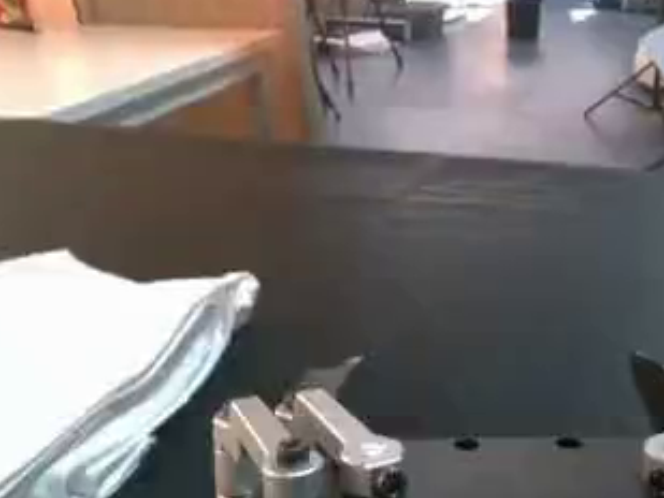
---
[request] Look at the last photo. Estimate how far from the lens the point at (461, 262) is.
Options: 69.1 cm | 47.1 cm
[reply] 47.1 cm
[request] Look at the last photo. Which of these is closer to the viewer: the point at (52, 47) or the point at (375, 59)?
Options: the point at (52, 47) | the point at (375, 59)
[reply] the point at (52, 47)
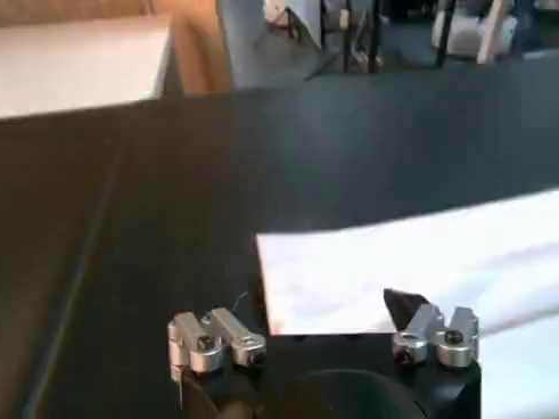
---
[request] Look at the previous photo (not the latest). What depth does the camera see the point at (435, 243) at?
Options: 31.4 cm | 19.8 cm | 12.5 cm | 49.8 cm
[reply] 49.8 cm
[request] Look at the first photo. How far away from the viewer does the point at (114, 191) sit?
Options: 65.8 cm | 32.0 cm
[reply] 65.8 cm
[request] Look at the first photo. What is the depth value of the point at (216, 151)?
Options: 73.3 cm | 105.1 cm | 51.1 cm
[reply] 73.3 cm
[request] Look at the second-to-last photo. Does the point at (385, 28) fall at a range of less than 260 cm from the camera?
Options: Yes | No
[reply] No
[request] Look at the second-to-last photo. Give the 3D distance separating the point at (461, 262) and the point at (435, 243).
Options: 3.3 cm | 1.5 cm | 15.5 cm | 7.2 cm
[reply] 3.3 cm
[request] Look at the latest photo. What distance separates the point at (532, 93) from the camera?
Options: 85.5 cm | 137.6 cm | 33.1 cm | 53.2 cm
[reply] 53.2 cm
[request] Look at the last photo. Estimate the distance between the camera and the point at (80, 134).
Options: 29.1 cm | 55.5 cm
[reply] 55.5 cm
